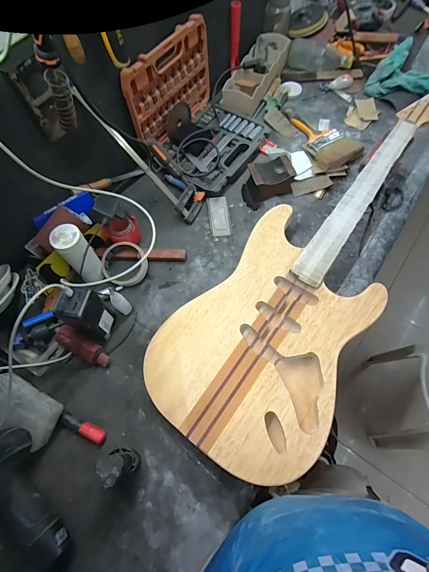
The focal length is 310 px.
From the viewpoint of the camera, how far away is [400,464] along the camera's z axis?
1.10 metres

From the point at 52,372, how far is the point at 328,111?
35.26 inches

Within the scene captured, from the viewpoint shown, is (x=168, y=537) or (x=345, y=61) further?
(x=345, y=61)

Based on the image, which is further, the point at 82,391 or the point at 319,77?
the point at 319,77

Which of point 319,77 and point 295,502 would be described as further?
point 319,77

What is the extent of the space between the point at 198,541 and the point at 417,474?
1013mm

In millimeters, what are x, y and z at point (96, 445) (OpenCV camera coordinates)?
(-193, 261, 507)

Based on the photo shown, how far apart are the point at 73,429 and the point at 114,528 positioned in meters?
0.16

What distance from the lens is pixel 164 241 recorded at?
2.221 feet

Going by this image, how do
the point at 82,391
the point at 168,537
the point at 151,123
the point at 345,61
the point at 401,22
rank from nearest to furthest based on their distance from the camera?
1. the point at 168,537
2. the point at 82,391
3. the point at 151,123
4. the point at 345,61
5. the point at 401,22

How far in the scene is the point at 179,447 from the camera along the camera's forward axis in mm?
506

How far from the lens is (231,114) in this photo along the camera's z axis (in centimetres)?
79.1

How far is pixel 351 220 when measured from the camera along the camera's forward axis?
1.944ft

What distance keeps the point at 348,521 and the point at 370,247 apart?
20.24 inches

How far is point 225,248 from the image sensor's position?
2.168 ft

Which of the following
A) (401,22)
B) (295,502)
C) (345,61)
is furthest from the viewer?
(401,22)

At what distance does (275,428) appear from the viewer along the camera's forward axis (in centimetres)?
49.0

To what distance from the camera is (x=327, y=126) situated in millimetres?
797

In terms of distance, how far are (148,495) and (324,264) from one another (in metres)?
0.48

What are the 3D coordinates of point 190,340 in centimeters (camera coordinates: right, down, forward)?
(-4.2, 9.5, 53.8)

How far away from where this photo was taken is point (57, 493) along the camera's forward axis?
46.5 cm

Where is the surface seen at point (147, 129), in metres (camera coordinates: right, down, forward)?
(-0.149, -0.348, 0.688)

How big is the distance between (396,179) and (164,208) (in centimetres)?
54.2
